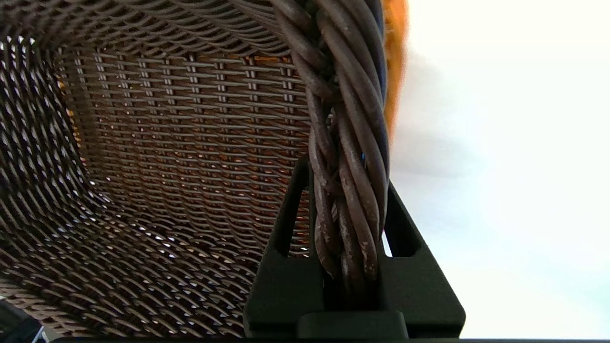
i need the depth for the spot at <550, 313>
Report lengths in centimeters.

about 41.3 centimeters

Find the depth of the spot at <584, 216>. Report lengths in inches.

about 14.1 inches

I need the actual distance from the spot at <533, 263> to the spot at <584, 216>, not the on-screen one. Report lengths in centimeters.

about 8.4 centimeters

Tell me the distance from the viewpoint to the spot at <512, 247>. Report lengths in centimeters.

about 40.1 centimeters

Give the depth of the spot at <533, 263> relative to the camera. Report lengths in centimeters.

about 39.9 centimeters

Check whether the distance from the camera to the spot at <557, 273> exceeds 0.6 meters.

no

